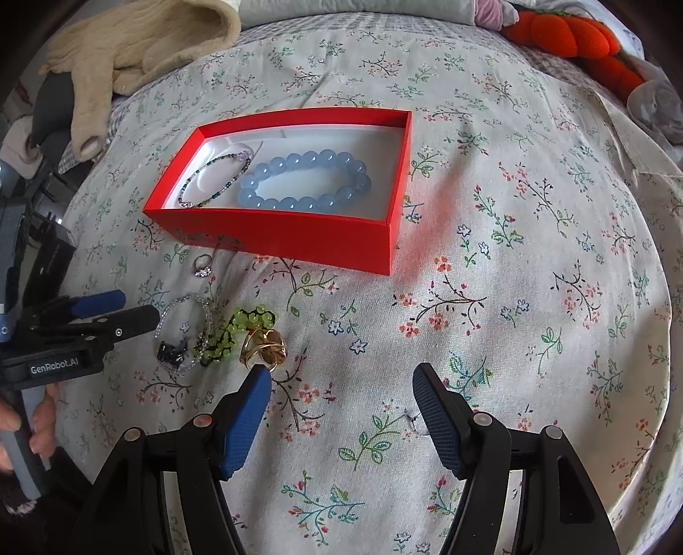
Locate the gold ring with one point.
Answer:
[264,348]

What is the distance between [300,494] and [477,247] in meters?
0.189

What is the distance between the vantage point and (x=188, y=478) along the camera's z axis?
4.7cm

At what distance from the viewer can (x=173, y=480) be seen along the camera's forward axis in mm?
134

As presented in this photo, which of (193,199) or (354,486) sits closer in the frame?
(354,486)

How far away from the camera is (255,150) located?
170mm

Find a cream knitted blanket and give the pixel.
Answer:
(141, 47)

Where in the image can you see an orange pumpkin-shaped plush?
(568, 34)

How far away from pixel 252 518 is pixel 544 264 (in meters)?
0.264

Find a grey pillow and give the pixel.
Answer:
(341, 8)

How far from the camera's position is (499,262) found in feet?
0.510

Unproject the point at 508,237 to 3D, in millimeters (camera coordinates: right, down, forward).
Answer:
(119, -46, 159)

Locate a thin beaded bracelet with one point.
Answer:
(213, 184)

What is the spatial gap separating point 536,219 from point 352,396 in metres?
0.189

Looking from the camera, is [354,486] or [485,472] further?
[354,486]

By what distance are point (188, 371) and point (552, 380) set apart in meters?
0.255

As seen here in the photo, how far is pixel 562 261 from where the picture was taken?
146 millimetres

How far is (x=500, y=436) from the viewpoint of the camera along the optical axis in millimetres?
62

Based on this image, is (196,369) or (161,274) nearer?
(196,369)

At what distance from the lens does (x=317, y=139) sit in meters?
0.156

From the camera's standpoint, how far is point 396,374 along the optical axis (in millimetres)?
143

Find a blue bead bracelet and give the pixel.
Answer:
(305, 182)

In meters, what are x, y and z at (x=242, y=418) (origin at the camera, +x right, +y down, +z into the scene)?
(-0.034, 0.040, 0.079)
